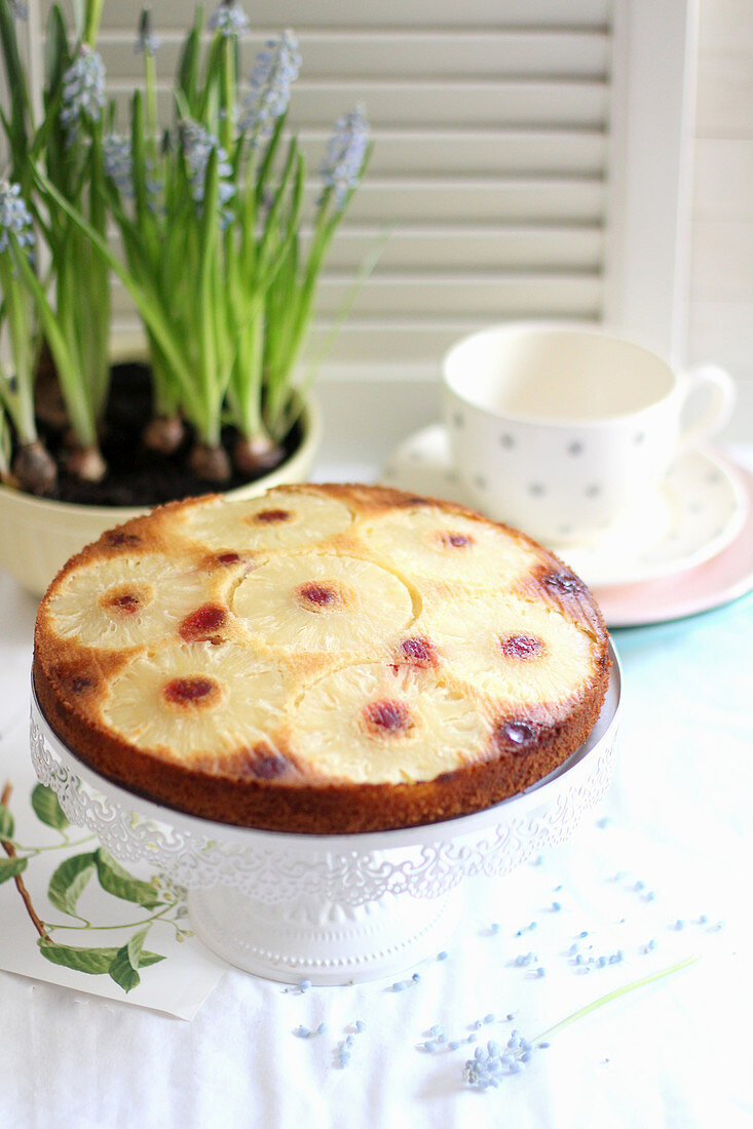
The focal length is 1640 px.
(1) How long is the pineapple upside-down cake @ (318, 657) please? Give it in cm.
Solution: About 22.3 cm
(2) How far into the scene is the pineapple ring @ (385, 726), counting from the camera? Give it in cm.
Solution: About 60.8 cm
